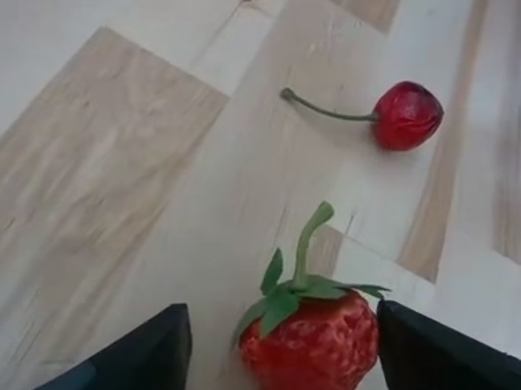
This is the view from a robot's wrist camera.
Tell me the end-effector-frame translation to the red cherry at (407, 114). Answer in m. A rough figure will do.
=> right: 0.05 m, up: 0.05 m, forward: 0.05 m
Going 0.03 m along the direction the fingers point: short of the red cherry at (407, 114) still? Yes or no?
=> yes
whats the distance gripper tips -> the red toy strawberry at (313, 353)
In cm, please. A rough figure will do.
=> around 2 cm
